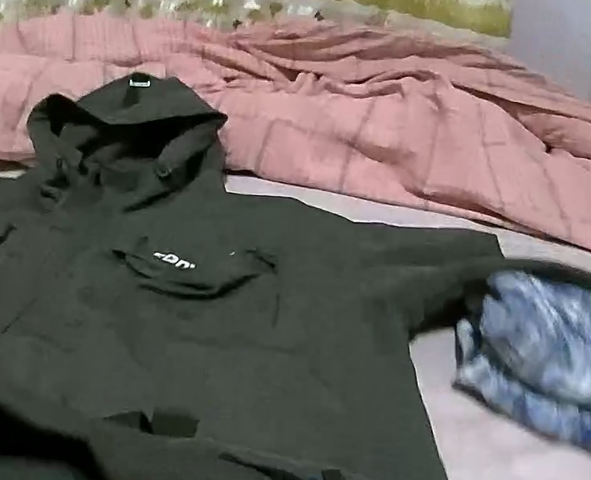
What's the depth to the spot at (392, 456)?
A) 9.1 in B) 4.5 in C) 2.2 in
A
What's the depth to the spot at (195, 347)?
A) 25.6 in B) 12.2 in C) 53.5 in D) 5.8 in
B
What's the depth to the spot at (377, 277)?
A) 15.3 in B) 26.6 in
A
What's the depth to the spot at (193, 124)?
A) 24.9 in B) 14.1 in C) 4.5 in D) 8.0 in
A
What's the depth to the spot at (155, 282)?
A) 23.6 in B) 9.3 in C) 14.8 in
C
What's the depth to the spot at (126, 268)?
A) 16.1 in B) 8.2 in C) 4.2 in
A
